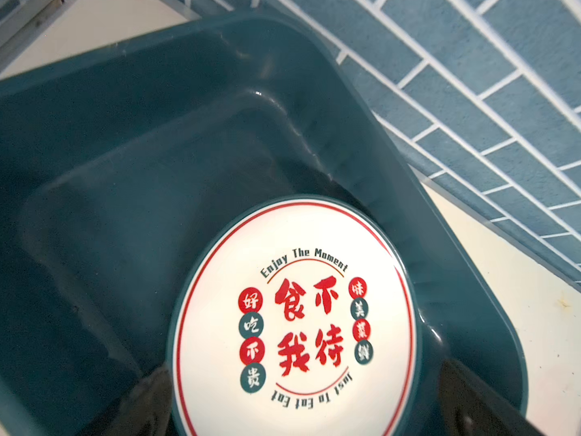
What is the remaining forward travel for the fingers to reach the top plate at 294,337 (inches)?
3.4
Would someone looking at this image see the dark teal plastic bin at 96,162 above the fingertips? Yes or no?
Yes.
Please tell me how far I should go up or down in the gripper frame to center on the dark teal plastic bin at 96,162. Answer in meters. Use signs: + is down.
-0.034
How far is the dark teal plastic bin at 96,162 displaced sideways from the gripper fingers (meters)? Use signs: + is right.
-0.140
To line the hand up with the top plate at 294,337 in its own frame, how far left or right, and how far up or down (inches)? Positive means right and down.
-0.2, 3.3
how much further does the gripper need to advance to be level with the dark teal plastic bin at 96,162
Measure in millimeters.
122
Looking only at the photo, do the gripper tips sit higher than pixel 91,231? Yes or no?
No.
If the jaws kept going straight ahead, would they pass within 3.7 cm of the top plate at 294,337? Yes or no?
No.
